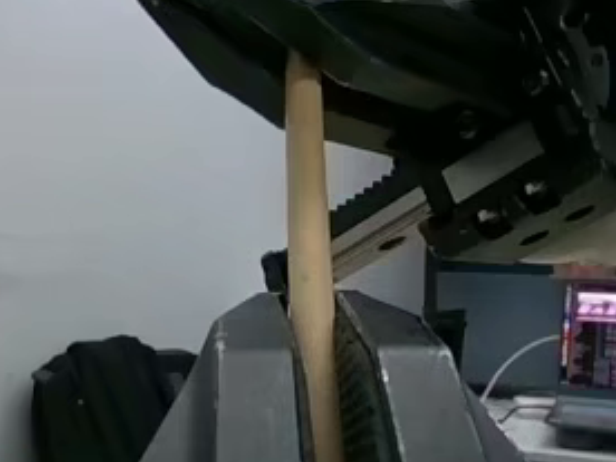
In this picture, how far from the camera is the spot at pixel (431, 88)? Tell me briefly.

14.8 centimeters from the camera.

What's the z-distance of the spot at pixel (583, 213) from the camera? Tell me briefly.

18.8 centimeters from the camera.

What distance is the spot at pixel (3, 405) from the camera at? Tell me briefly.

I'd estimate 101.5 centimeters.

Checking: how far is the wooden skewer at (306, 289) from my camera right now? Tell me briefly.

It's 9.4 centimeters away.

Relative to the spot at pixel (541, 150), how far back does the spot at pixel (612, 242) sit? Tell me briefly.

Estimated 3.1 centimeters.

Please report the distance between the lens and the spot at pixel (431, 340). Tell me briefly.

Its depth is about 8.0 centimeters.

the camera and the spot at pixel (440, 181) less than 10 centimeters apart? True or false?

false

